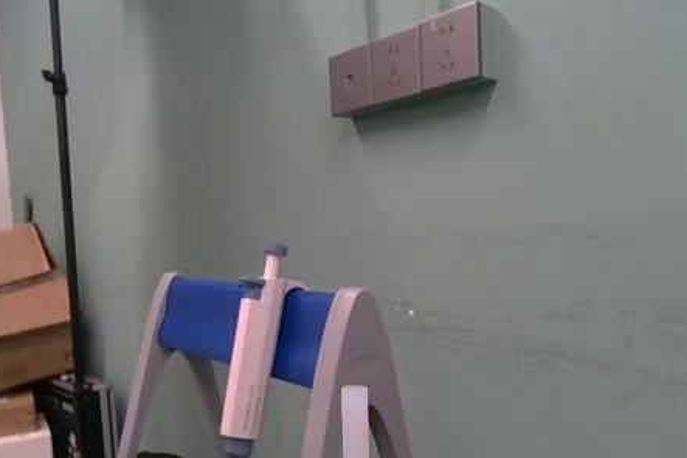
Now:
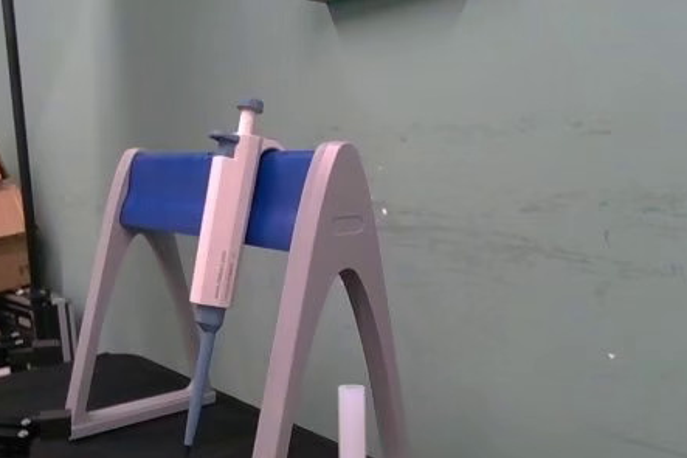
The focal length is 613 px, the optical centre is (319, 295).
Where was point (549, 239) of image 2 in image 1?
[572, 345]
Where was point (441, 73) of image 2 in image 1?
[460, 185]
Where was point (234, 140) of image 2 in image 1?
[261, 284]
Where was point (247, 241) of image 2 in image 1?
[273, 375]
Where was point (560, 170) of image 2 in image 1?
[579, 278]
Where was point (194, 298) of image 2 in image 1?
[224, 431]
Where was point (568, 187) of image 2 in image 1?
[587, 295]
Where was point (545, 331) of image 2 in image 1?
[573, 435]
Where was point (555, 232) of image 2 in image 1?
[578, 338]
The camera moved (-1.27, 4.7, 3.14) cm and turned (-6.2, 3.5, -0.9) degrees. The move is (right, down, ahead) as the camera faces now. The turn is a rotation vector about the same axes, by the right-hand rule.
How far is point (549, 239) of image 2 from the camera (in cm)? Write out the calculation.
In image 1: (572, 345)
Lens distortion: small
With the camera's turn undone = (572, 345) rotated by (6.2, -3.5, 0.9) degrees = (528, 282)
Parallax in y = 282 - 239 = 43 px
Pixels from centre = 282 - 295 = -13 px
Depth = (focal length · move down - pixels from centre · move ahead) / parallax = (613 · 4.7 - (-13) · 3.14) / 43 = (2881.1 - (-40.82)) / 43 = 2921.92 / 43 = 68.0 cm
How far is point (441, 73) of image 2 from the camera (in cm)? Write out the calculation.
In image 1: (460, 185)
Lens distortion: small
With the camera's turn undone = (460, 185) rotated by (6.2, -3.5, 0.9) degrees = (426, 119)
Parallax in y = 119 - 73 = 46 px
Pixels from centre = 119 - 295 = -176 px
Depth = (focal length · move down - pixels from centre · move ahead) / parallax = (613 · 4.7 - (-176) · 3.14) / 46 = (2881.1 - (-552.64)) / 46 = 3433.74 / 46 = 74.6 cm
